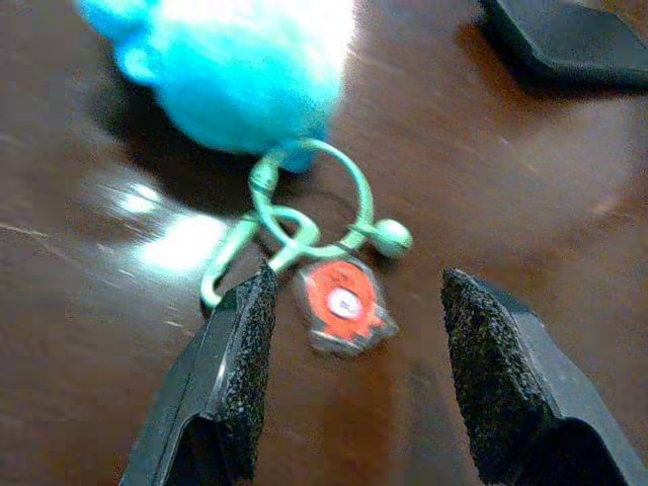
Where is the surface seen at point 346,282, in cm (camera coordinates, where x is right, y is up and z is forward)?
(0.7, -1.3, 12.8)

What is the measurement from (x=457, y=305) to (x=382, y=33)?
161 millimetres

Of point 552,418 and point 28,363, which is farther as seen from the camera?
point 28,363

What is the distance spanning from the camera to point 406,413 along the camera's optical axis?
0.113 metres

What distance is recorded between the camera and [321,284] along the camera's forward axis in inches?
4.95

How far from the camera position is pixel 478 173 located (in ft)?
0.573

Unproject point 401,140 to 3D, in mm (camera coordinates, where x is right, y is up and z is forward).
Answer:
(32, 42, 169)

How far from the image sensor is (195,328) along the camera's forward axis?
10.8 cm

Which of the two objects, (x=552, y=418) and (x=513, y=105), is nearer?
(x=552, y=418)

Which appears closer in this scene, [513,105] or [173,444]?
[173,444]

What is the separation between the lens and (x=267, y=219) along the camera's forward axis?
0.123 meters

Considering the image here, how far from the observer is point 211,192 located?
5.11 inches

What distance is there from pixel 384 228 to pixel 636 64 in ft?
0.786

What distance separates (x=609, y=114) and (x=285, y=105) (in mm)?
218

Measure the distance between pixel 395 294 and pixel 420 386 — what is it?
0.029 metres

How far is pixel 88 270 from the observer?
107 mm

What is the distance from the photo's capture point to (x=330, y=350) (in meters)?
0.116

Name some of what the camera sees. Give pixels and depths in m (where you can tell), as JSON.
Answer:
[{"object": "small red tag", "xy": [344, 301], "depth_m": 0.125}, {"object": "green ring", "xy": [310, 208]}]
